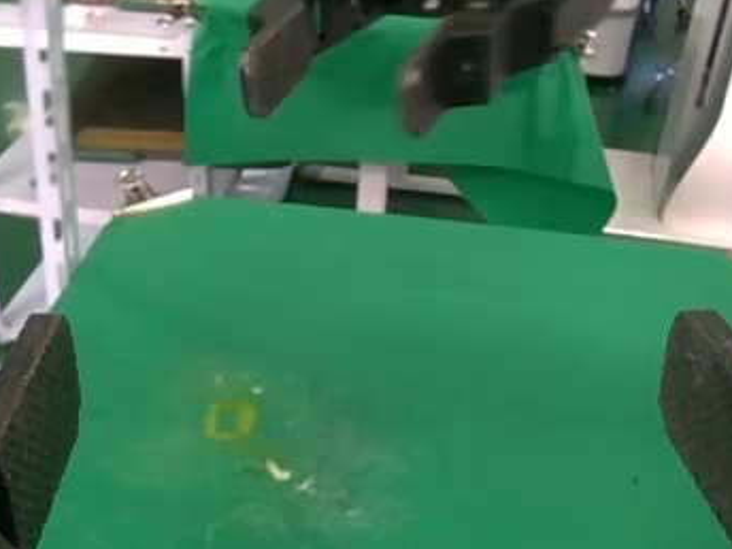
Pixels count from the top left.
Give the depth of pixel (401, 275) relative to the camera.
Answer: 770 mm.
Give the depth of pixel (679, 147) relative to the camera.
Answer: 2375 mm.
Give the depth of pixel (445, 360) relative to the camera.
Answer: 680 mm.
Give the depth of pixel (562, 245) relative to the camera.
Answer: 835 mm.
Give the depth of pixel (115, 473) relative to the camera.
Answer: 554 mm.
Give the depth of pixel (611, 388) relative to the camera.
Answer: 671 mm.
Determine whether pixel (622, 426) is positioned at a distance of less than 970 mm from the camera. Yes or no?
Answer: Yes.
